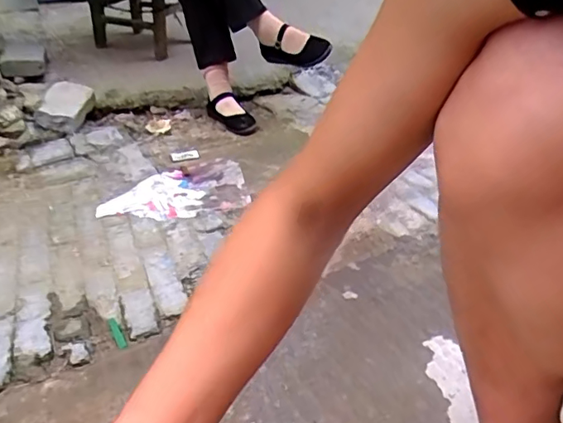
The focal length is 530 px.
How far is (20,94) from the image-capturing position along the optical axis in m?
1.660

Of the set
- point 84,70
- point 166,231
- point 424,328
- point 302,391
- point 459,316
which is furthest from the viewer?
point 84,70

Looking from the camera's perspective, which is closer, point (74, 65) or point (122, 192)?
point (122, 192)

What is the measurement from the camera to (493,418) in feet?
1.271

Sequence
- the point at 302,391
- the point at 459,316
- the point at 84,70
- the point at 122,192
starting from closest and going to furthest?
the point at 459,316
the point at 302,391
the point at 122,192
the point at 84,70

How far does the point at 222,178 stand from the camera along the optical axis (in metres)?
1.294

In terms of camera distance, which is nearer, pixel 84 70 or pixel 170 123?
pixel 170 123

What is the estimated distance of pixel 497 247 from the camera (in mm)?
237

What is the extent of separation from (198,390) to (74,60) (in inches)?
81.30

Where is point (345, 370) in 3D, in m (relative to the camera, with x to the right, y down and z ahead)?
(0.086, 0.211, 0.710)

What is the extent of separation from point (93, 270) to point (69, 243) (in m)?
0.135

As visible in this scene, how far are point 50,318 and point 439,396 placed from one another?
1.936ft

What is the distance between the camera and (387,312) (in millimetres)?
803

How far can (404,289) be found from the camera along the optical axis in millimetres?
844

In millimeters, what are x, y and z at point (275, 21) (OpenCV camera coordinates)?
(-19, -580, 1633)

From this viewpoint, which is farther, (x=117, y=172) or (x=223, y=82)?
(x=223, y=82)

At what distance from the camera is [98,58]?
7.071 feet

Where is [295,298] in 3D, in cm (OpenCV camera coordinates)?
(0.9, 5.4, 33.5)

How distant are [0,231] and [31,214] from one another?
0.247 feet

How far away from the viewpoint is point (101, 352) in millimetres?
764

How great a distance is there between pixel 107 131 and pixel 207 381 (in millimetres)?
1380

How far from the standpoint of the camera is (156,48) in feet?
6.961

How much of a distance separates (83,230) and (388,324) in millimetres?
647
